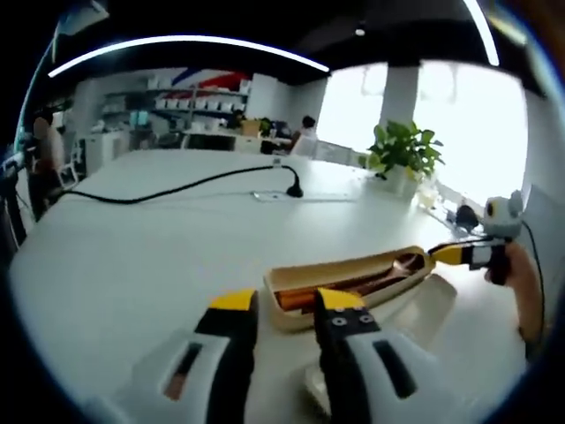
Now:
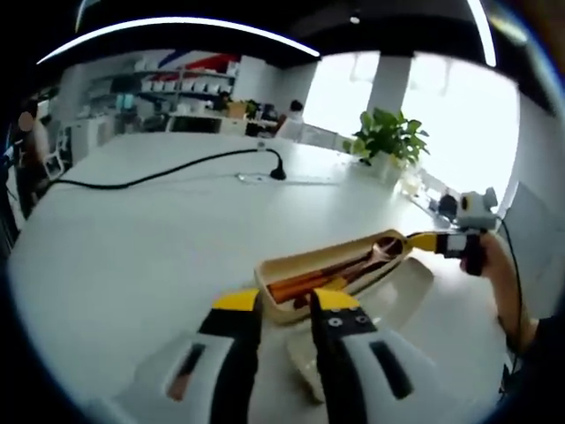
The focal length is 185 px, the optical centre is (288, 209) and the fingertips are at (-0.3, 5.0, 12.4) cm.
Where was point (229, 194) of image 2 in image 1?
[243, 212]
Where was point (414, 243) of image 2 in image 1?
[437, 258]
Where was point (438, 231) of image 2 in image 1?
[460, 243]
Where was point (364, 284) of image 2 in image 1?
[382, 299]
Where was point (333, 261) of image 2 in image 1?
[349, 276]
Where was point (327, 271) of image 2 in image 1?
[342, 285]
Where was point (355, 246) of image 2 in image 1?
[373, 261]
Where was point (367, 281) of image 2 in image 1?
[386, 296]
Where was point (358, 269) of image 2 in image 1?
[376, 284]
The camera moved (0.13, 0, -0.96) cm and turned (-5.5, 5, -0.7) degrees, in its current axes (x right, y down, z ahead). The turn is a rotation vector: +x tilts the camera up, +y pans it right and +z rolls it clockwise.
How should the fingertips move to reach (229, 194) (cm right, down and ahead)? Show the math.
In image 1: (243, 212)
Lens distortion: small
Corrected for the turn = (243, 212) rotated by (5.5, -5, 0.7) degrees = (225, 193)
Parallax in x = 225 - 229 = -4 px, too small to triangulate
Depth ≈ 27.9 cm
Right of the camera ≈ -9.3 cm
Down from the camera ≈ -2.3 cm
From the fingertips = (right, down, depth) - fingertips = (-9.3, -2.3, 27.9) - (-0.3, 5.0, 12.4) = (-9.0, -7.3, 15.5) cm
Would closing now pinch that exact spot? no
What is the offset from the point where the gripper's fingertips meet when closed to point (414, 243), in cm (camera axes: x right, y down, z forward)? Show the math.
In image 1: (437, 258)
Lens distortion: too large to triangulate
Depth ≈ 21.8 cm
Right of the camera ≈ 18.2 cm
Down from the camera ≈ 4.9 cm
From the fingertips = (right, down, depth) - fingertips = (18.2, 4.9, 21.8) - (-0.3, 5.0, 12.4) = (18.5, -0.1, 9.4) cm
Would closing now pinch that exact spot? no
